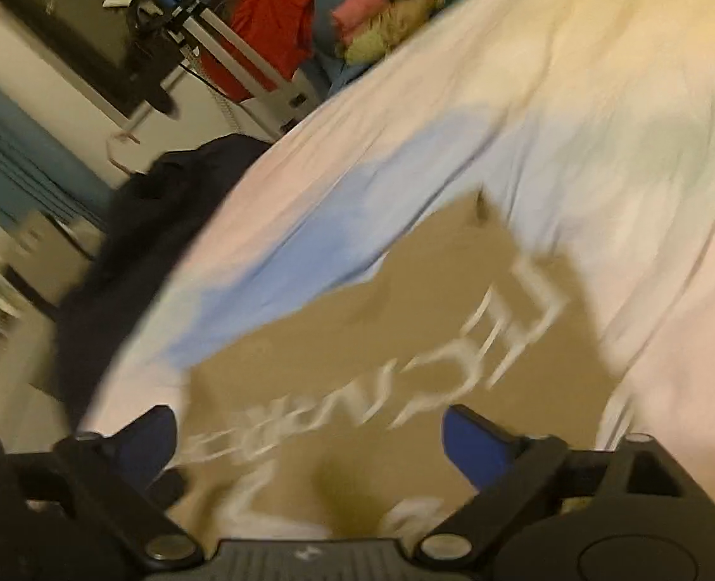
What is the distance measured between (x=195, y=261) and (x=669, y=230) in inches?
22.59

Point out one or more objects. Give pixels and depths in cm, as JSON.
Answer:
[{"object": "dark garment", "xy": [137, 261], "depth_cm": 63.9}]

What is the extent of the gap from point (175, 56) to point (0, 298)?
1.21 m

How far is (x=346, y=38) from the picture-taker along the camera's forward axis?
50.96 inches

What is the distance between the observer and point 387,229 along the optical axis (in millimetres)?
379

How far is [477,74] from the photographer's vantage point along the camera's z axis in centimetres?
43.6

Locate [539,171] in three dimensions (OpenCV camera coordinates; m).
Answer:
(0.133, -0.086, 0.315)

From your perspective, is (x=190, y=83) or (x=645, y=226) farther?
(x=190, y=83)

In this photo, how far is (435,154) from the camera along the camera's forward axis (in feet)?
1.32

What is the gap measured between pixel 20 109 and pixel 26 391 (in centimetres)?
123.8

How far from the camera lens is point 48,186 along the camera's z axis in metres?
1.70

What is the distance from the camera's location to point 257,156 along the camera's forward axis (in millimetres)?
737

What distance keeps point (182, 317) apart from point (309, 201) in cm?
21.1

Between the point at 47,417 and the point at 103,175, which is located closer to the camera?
the point at 47,417

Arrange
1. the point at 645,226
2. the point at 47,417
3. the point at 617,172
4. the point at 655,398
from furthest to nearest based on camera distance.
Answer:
the point at 47,417, the point at 617,172, the point at 645,226, the point at 655,398

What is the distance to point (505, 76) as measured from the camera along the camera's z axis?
408 millimetres

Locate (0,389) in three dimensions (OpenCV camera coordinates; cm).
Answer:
(-101.3, 28.2, 104.0)

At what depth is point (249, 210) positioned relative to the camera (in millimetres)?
610
